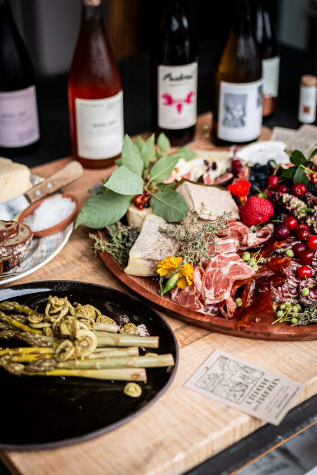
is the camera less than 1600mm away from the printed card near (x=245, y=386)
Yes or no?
yes
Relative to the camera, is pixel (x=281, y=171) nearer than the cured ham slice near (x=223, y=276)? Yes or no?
no
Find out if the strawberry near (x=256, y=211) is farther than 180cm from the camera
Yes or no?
no
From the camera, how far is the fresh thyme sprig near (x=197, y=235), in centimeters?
Estimated at 76.5cm.
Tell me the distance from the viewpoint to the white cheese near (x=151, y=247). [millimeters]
Its depth is about 784mm.
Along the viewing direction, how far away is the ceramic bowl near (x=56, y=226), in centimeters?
Around 85.9cm.
